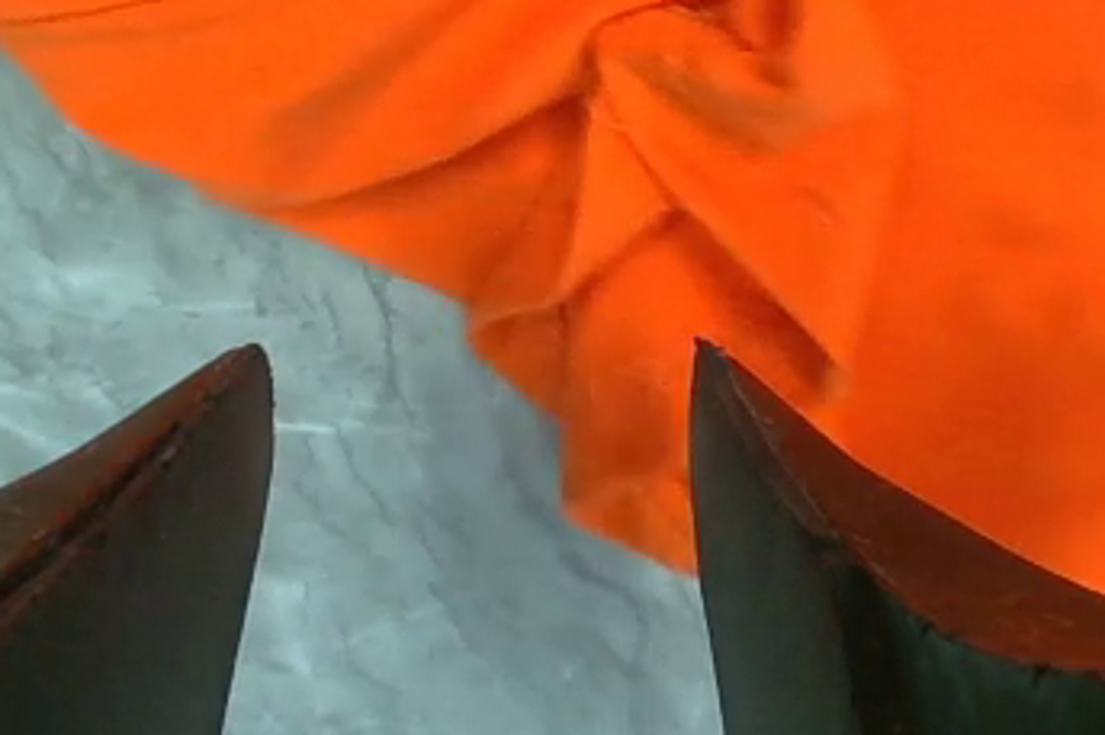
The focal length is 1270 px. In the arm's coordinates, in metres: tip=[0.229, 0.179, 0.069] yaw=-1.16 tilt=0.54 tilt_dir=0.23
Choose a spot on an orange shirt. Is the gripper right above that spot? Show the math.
Orange shirt: at (753, 136)
Where the gripper would land: (457, 247)
Offset right in the picture ≈ 0.037 m
Offset up in the picture ≈ 0.024 m
Picture right, in the arm's axes = (cos(yaw), sin(yaw)) = (cos(-1.16), sin(-1.16)) = (0.399, -0.917)
Picture up, in the arm's axes = (-sin(yaw), cos(yaw)) = (0.917, 0.399)
Move = offset right · picture right + offset up · picture up = 0.037 · (0.399, -0.917) + 0.024 · (0.917, 0.399) = (0.037, -0.024) m
New position = tip + move = (0.229, 0.179) + (0.037, -0.024) = (0.266, 0.155) m
Length of the move = √(0.037² + (-0.024)²) = 0.044 m
Lined up (within 0.02 m)? 0.044 ≥ 0.02, so no
